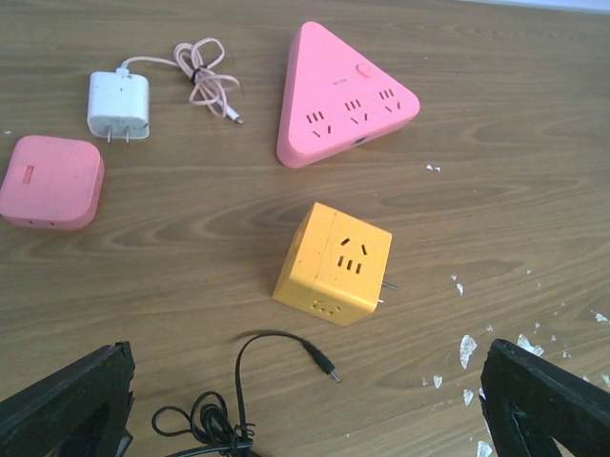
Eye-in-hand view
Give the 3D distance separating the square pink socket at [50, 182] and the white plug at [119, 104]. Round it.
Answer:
I'd say 8 cm.
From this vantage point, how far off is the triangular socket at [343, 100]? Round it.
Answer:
It's roughly 33 cm from the lens.
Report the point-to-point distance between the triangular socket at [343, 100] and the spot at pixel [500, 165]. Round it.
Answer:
Approximately 20 cm.
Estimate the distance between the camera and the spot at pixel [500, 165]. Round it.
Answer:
40 cm, roughly.
